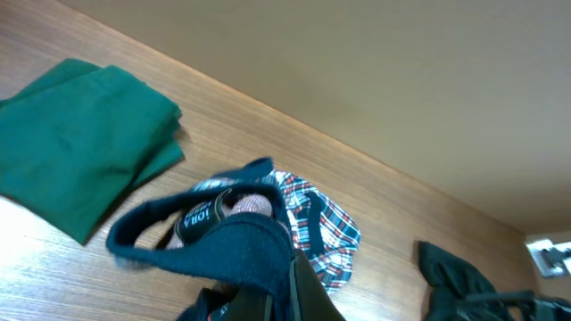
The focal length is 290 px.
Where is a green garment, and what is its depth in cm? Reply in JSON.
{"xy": [90, 125], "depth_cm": 41.7}
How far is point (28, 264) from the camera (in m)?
0.377
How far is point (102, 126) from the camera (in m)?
0.424
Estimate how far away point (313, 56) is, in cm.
54.1
